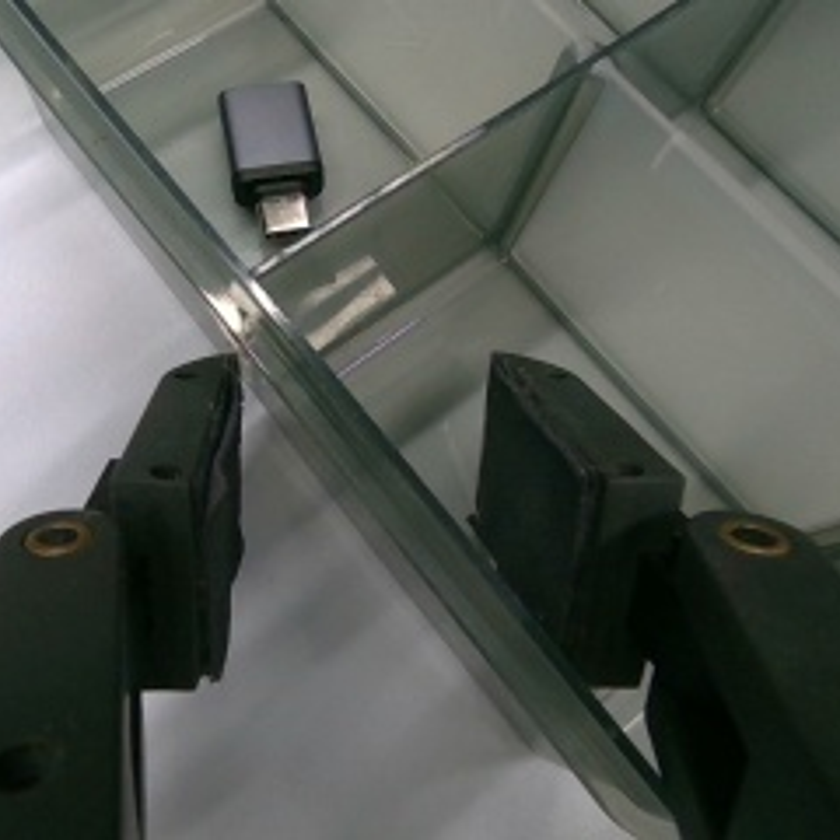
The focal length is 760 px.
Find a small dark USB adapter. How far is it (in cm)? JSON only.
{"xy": [267, 110], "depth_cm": 12.1}
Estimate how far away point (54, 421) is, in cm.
11.2
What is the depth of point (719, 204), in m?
0.082
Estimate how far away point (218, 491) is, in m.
0.070
